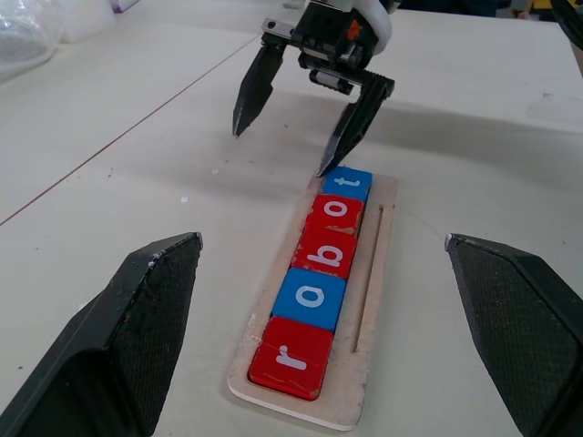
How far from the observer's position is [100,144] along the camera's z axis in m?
0.302

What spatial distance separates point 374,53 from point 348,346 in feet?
0.672

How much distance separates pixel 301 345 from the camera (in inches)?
6.46

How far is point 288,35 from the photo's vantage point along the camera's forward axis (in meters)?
0.251

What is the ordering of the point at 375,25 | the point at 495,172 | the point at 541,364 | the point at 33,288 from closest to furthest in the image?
the point at 541,364, the point at 33,288, the point at 375,25, the point at 495,172

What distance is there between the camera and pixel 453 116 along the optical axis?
334 millimetres

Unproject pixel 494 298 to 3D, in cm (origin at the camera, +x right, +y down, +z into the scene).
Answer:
(4.5, 1.7, 8.0)

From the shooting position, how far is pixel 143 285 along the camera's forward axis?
67mm

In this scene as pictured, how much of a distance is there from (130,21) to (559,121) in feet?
1.907

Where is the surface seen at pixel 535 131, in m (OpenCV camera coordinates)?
(0.216, -0.080, 0.316)

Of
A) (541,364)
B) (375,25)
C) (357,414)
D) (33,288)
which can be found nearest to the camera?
(541,364)

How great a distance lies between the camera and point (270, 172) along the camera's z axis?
0.276 m

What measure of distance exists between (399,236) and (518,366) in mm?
157

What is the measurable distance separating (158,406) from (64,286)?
0.529 ft

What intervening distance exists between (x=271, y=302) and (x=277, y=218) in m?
0.069

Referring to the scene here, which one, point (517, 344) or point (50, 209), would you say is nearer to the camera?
point (517, 344)

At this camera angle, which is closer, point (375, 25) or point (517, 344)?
point (517, 344)

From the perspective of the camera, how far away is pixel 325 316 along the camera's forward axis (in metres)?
0.174

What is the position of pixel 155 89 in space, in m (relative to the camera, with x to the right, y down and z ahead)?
(-0.144, -0.140, 0.380)

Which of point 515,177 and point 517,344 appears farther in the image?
point 515,177

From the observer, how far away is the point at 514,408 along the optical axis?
7.3 cm

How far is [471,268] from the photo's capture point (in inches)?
3.55
